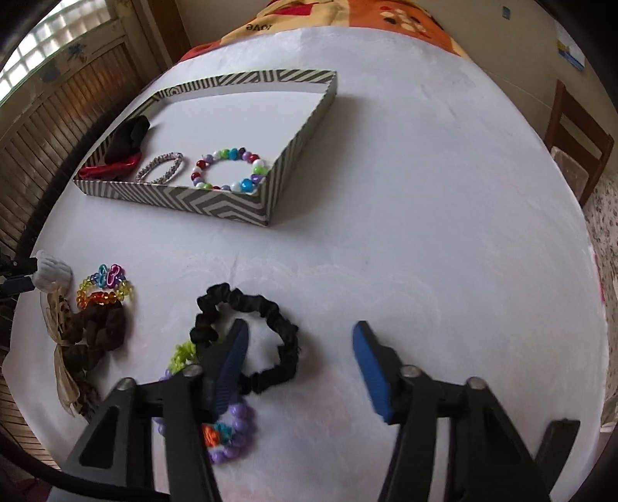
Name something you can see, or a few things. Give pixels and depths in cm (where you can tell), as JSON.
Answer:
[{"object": "red band", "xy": [112, 168]}, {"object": "black scrunchie", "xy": [129, 135], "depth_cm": 22.7}, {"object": "purple bead bracelet", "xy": [232, 433]}, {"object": "rainbow bead bracelet", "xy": [104, 288]}, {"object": "multicoloured bead bracelet", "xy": [228, 170]}, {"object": "striped box", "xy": [201, 203], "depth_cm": 16.0}]

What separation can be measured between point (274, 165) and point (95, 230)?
0.228 meters

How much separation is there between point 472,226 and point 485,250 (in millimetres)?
22

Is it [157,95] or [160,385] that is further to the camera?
[157,95]

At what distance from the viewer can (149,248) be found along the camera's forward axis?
0.568ft

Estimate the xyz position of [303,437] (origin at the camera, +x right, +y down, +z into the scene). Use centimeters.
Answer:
(0.3, 9.8, 10.8)

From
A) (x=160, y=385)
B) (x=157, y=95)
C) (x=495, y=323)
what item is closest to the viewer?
(x=160, y=385)

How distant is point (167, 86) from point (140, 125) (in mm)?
175

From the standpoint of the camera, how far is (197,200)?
0.518 ft

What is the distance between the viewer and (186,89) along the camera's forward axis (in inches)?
11.13

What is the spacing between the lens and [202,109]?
272mm

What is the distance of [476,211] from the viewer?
0.512 feet

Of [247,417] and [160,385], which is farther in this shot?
[247,417]

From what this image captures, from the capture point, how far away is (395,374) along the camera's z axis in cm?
7.5

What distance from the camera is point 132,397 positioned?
56 millimetres

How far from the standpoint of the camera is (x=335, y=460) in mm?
99

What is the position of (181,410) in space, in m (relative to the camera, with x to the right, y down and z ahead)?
(-0.035, 0.044, 0.055)

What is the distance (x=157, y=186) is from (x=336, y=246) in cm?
14.3
